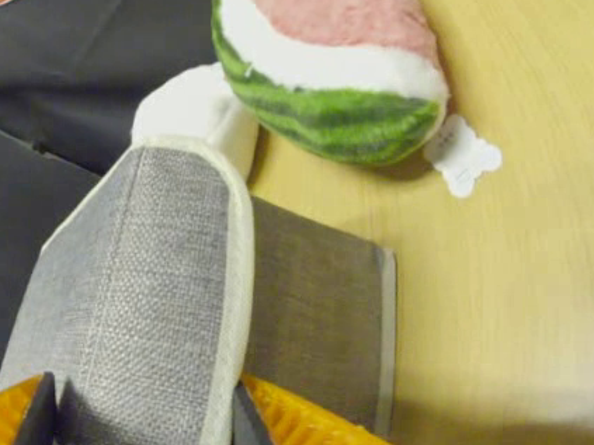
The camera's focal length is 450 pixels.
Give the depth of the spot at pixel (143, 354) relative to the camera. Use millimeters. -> 126 millimetres
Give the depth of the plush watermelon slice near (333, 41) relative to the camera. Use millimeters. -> 245 millimetres
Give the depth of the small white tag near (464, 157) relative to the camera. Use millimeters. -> 282 millimetres
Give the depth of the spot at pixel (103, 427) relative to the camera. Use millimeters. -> 112 millimetres
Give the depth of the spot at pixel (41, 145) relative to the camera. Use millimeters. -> 886 millimetres
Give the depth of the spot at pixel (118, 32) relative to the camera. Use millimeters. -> 639 millimetres
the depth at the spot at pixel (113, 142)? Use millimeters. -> 883 millimetres
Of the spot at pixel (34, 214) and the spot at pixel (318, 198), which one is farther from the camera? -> the spot at pixel (34, 214)
